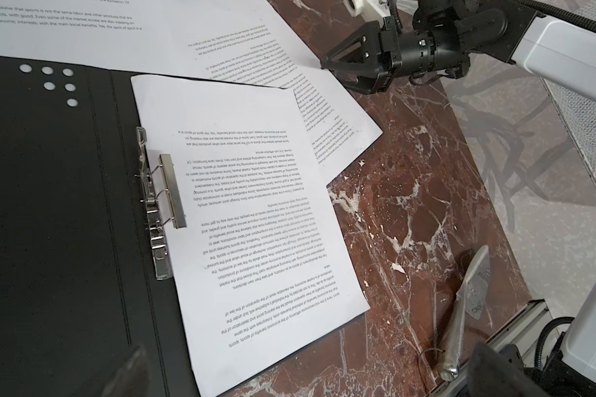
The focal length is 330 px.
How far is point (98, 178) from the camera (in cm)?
28.2
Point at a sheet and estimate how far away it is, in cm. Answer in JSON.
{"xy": [266, 280], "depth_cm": 34.2}
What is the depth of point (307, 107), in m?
0.483
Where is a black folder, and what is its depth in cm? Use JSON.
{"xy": [6, 288], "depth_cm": 22.4}
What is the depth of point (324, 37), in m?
0.577
